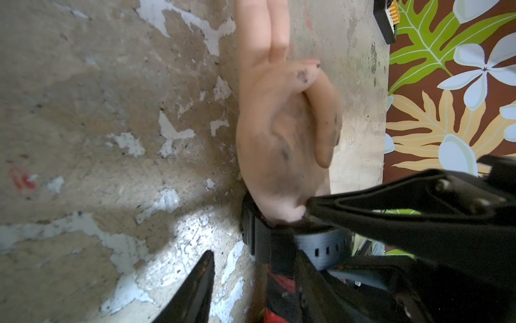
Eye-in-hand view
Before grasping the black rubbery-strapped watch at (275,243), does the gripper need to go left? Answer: No.
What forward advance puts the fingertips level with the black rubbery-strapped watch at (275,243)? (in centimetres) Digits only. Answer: 0.9
